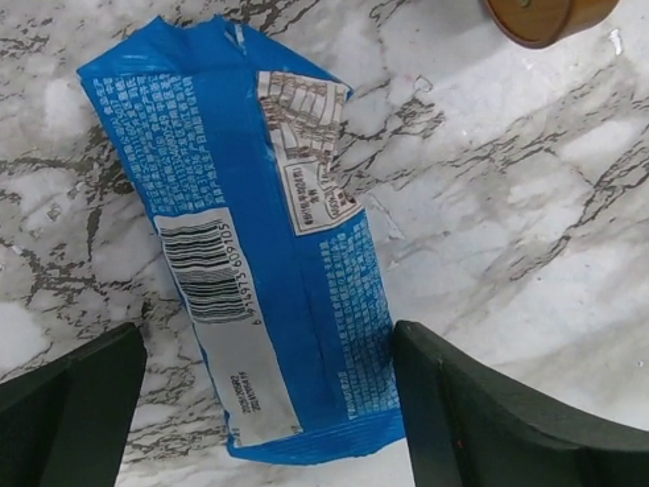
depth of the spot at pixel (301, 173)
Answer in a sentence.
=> The camera sees the spot at pixel (301, 173) at a depth of 113 millimetres.
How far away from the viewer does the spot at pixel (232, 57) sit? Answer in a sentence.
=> From the lens, the spot at pixel (232, 57) is about 108 millimetres away.
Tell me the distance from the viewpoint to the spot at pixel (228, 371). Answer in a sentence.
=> Measured from the camera, the spot at pixel (228, 371) is 139 millimetres away.
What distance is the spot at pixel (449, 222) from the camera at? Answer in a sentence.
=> In this image, the depth of the spot at pixel (449, 222) is roughly 151 millimetres.
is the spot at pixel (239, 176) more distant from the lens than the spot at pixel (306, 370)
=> No.
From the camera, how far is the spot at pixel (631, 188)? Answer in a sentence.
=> Relative to the camera, the spot at pixel (631, 188) sits at a depth of 157 millimetres.
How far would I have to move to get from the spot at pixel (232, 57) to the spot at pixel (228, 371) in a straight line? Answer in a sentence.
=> A straight line from the spot at pixel (232, 57) to the spot at pixel (228, 371) would be 80 millimetres long.
